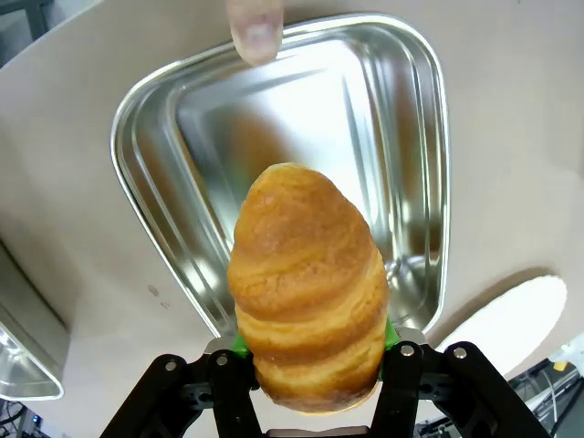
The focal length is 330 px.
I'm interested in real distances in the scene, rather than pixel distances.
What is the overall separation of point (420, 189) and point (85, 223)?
0.200 m

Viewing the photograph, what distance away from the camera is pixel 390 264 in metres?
0.221

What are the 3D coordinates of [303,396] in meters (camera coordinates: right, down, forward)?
(0.004, 0.059, 0.102)

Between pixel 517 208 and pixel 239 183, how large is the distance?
0.709 ft

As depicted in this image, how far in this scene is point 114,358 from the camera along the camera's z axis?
9.59 inches

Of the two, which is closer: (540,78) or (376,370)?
(376,370)

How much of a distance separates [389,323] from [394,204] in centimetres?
9.7

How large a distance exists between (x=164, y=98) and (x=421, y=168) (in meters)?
0.141

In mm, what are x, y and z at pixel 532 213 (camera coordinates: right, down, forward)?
(206, -8, 231)

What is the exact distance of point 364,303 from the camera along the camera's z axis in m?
0.097

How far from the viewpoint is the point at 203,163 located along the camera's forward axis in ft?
0.545

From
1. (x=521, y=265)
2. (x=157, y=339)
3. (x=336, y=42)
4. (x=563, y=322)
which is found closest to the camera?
(x=336, y=42)

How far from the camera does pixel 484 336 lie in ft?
0.996

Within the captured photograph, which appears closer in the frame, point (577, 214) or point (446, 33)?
point (446, 33)

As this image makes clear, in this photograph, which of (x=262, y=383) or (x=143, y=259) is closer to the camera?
(x=262, y=383)

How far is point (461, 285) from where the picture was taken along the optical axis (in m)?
0.260

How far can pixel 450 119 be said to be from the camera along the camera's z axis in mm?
176

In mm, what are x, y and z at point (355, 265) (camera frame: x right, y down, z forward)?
(18, 12, 95)

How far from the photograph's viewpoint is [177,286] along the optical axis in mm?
210

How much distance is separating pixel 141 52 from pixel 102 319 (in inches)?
7.57

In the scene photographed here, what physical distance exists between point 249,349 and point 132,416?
47 millimetres

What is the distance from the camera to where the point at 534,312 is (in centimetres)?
30.3

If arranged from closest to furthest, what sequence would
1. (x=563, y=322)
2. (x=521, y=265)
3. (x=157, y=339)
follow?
(x=157, y=339) < (x=521, y=265) < (x=563, y=322)
